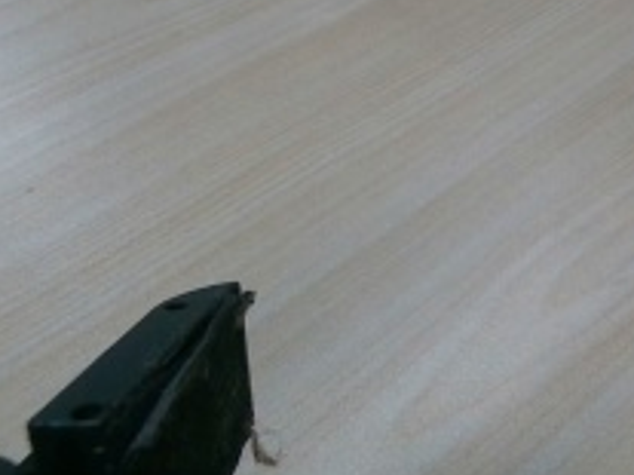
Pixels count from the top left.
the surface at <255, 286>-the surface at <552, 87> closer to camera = surface at <255, 286>
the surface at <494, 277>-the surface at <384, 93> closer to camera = surface at <494, 277>
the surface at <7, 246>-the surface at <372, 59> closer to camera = surface at <7, 246>
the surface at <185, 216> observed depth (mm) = 181
